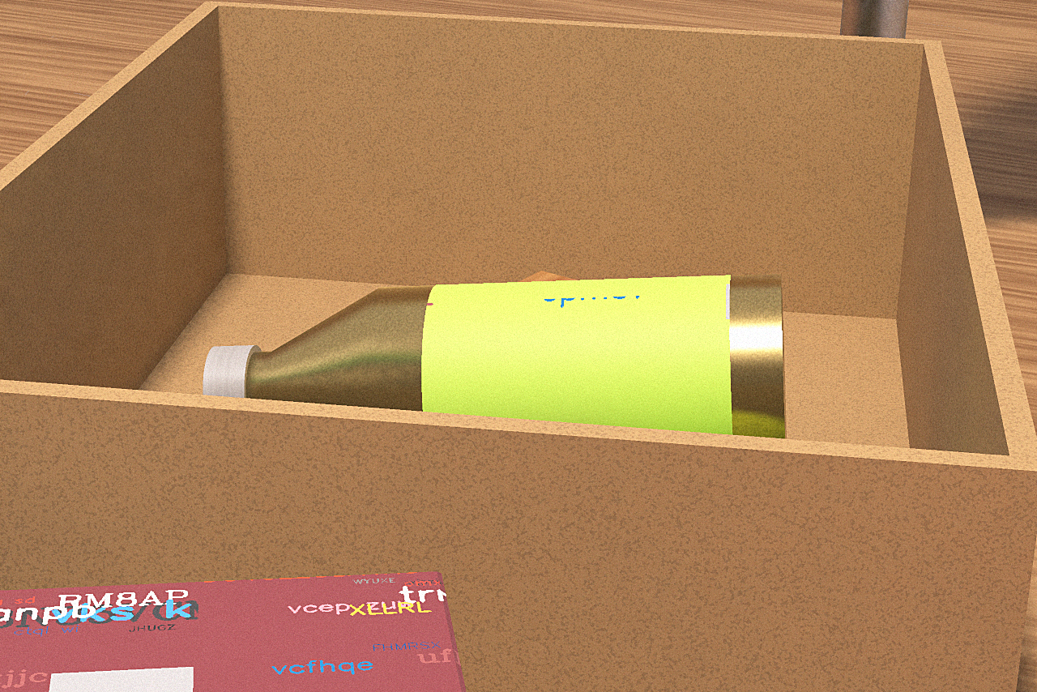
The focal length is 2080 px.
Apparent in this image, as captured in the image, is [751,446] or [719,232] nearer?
[751,446]

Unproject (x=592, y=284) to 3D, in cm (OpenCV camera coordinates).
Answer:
(2.2, -1.9, 62.3)

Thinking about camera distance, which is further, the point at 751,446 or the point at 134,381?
the point at 134,381

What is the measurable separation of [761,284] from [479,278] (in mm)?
285

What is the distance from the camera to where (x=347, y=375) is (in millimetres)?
614

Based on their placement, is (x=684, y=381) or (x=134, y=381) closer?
(x=684, y=381)

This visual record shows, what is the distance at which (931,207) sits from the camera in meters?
0.727

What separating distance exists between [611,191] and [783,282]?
8.1 centimetres

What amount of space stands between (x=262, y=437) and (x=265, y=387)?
0.154 meters

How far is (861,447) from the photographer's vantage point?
18.41 inches

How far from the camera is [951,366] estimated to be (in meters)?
0.614

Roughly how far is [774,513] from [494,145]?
1.352 ft

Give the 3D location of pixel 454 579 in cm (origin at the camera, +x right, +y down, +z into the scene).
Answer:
(-1.5, 5.5, 48.8)

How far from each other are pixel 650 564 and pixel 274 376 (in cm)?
18.9

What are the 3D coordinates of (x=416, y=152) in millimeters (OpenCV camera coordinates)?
(-42, -80, 864)

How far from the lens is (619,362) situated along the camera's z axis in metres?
0.600

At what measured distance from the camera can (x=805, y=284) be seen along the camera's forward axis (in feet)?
2.834

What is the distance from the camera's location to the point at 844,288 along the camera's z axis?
86.2cm

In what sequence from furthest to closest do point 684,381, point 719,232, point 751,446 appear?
point 719,232
point 684,381
point 751,446

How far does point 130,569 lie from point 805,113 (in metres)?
0.424

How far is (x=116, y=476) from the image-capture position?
48.9cm

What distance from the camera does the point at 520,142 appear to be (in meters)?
0.857

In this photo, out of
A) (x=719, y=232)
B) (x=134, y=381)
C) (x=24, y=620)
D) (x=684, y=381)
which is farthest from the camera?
(x=719, y=232)
